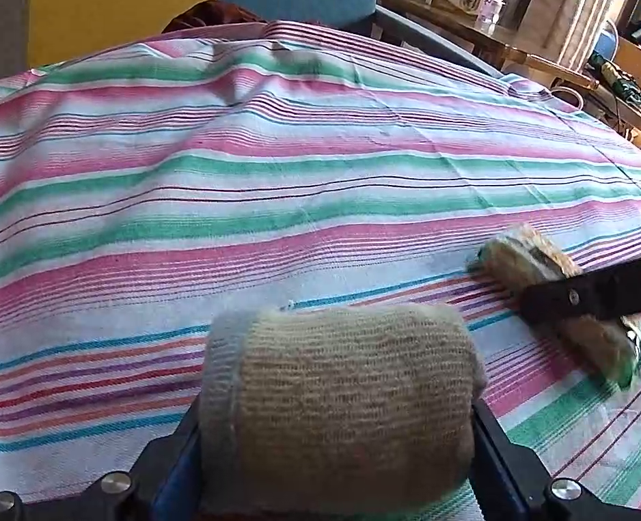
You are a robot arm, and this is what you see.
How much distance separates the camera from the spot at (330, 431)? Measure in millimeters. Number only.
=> 88
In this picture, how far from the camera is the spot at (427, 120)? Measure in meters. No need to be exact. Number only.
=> 0.34
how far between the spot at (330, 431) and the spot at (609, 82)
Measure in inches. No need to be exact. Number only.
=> 75
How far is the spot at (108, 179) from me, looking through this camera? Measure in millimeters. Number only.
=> 192
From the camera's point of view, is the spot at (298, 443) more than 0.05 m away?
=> Yes.
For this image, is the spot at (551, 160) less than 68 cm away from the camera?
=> Yes.
